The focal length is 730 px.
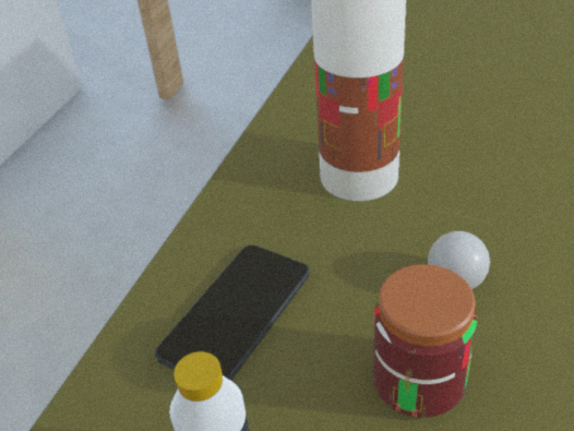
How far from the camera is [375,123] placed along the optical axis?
28.51 inches

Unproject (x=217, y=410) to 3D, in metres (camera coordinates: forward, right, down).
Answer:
(0.480, -0.045, 0.129)

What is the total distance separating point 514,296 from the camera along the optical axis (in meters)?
0.675

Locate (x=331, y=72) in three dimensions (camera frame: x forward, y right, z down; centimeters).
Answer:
(69.5, 4.2, -13.6)

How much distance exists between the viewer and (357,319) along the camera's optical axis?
66.9cm

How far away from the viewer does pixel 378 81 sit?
0.692m

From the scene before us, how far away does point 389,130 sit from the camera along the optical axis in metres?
0.739

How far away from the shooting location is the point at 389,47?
2.211 ft

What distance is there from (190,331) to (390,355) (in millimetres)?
202

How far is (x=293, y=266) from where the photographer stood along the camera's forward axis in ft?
2.339

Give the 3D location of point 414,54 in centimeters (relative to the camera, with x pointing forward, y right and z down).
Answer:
(100.9, 17.7, -22.5)

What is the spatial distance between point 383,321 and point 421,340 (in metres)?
0.034

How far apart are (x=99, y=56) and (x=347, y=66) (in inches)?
82.73

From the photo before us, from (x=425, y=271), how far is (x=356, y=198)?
238mm

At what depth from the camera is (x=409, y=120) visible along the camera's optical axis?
89.4 cm

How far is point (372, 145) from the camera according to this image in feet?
2.432
